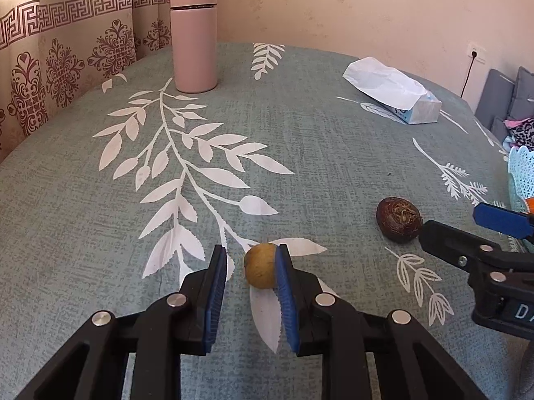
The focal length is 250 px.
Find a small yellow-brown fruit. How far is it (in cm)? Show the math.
Location: (259, 266)
Opposite edges: (259, 289), (260, 243)
Size in the image = √((260 − 259)² + (289 − 243)²) = 46 px
Physical size ≈ 2.6 cm
Depth = focal length × physical size ÷ size in the image = 250 × 2.6 ÷ 46 = 14.1 cm
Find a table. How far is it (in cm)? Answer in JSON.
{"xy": [49, 286], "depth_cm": 12.0}
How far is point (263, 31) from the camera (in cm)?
102.5
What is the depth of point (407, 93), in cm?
29.0
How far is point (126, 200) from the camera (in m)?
0.186
